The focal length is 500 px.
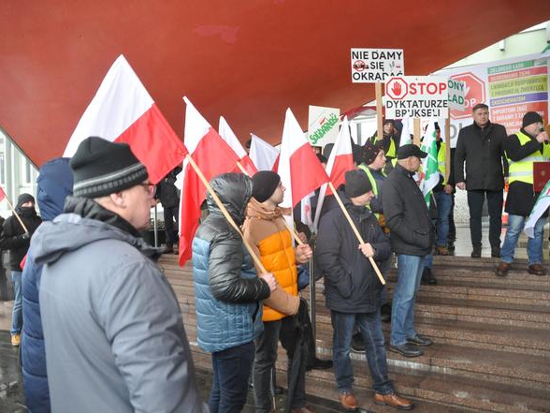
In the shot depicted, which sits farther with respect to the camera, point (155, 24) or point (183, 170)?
point (155, 24)

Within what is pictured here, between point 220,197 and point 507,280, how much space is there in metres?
3.89

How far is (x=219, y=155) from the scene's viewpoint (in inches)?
165

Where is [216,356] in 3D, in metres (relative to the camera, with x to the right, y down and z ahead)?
(-0.36, 0.92, 3.06)

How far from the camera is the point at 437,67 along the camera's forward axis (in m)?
10.4

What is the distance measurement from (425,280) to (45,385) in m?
4.58

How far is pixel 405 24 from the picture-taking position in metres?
8.62

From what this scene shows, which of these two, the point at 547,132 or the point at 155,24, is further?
the point at 155,24

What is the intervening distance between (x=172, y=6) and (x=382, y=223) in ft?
14.8

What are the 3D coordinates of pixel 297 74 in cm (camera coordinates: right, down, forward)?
(44, -250, 948)

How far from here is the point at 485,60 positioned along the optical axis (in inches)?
509

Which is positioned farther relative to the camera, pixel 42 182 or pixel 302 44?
pixel 302 44

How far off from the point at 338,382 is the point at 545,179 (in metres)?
3.37

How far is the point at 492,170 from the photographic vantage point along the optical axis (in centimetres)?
603

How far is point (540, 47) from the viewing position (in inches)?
492

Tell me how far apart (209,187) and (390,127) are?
16.7ft

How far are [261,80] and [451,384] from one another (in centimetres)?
651

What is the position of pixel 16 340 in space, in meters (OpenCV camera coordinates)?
(-3.20, 1.65, 6.22)

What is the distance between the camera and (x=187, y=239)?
3.83 meters

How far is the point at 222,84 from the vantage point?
8.97 m

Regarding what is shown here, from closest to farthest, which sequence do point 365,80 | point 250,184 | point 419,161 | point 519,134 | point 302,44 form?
point 250,184
point 419,161
point 519,134
point 365,80
point 302,44

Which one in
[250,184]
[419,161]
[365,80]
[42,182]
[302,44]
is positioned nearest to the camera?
[42,182]

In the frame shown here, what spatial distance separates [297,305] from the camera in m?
3.30
